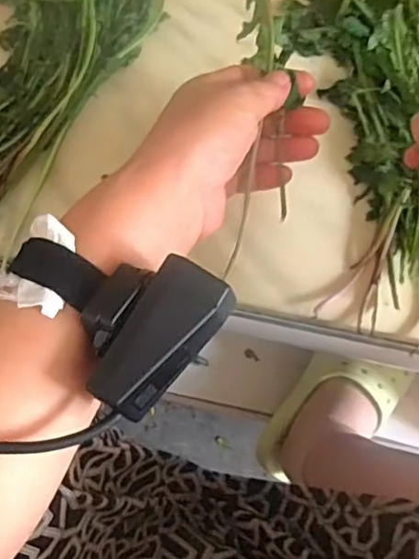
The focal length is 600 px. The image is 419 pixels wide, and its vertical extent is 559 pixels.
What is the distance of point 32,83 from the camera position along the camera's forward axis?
0.425 meters

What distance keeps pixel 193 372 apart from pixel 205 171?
0.486 meters

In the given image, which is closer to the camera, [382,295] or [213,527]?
[382,295]

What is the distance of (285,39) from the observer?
1.608 ft

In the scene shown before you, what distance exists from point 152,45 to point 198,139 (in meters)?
0.220

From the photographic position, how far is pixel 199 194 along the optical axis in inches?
11.67

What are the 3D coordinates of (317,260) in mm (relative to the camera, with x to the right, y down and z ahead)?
(72, -13, 425)

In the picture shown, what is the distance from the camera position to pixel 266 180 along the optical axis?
1.262 ft

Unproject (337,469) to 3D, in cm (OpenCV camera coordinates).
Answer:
(12.0, 18.6, 60.4)

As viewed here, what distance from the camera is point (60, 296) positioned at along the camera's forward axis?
10.00 inches

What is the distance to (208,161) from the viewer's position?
0.292 metres

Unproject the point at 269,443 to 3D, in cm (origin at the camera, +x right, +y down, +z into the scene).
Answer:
(6.7, 19.6, 72.8)

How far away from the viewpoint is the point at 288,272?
1.376ft

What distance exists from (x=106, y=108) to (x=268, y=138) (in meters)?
0.137

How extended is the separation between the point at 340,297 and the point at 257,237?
0.224 ft

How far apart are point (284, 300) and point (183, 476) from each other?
0.643 feet

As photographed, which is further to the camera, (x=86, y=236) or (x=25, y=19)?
(x=25, y=19)

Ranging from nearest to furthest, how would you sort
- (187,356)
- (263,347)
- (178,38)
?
(187,356) < (178,38) < (263,347)

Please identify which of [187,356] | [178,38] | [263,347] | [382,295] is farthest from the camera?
[263,347]

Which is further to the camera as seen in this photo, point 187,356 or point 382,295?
point 382,295

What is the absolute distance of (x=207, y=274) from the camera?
252mm

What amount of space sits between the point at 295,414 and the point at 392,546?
359 mm

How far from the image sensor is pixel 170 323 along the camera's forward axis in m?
0.246
